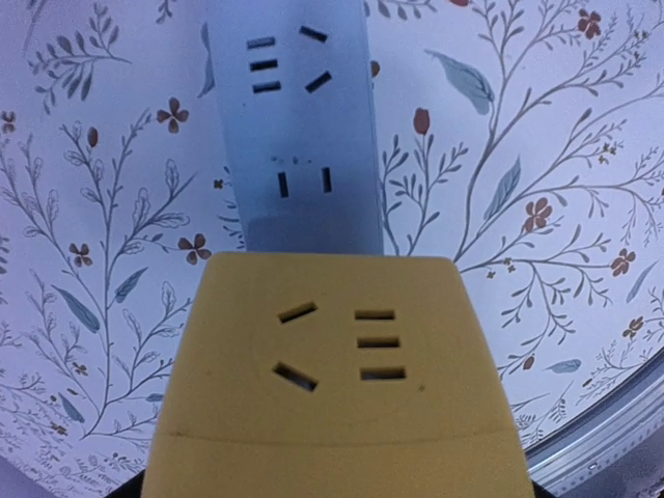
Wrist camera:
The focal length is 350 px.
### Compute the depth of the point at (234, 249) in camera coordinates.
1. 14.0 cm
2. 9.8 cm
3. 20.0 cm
1

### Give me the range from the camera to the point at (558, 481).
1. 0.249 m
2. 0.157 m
1

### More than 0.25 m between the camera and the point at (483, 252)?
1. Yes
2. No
2

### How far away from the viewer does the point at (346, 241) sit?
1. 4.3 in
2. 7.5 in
1

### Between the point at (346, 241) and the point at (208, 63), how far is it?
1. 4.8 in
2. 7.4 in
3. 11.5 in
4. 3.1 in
4

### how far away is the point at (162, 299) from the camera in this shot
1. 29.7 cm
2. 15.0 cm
2

